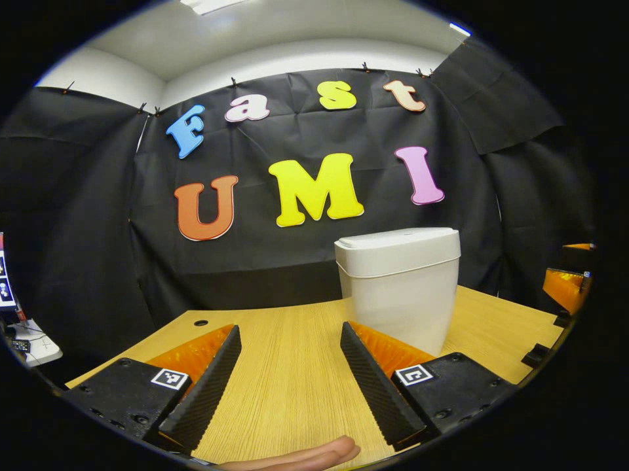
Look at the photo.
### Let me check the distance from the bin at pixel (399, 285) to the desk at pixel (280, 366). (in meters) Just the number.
0.298

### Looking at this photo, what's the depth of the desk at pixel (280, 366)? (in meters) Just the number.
0.342

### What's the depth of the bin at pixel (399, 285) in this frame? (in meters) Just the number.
0.258

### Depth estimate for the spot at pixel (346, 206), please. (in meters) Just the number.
0.762

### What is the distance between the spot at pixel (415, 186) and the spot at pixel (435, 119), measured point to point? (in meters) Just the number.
0.470

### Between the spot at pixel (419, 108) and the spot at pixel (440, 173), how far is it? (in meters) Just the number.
0.406

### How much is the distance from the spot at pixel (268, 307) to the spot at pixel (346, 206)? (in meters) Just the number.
0.511

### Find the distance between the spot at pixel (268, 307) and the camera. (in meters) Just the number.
0.717

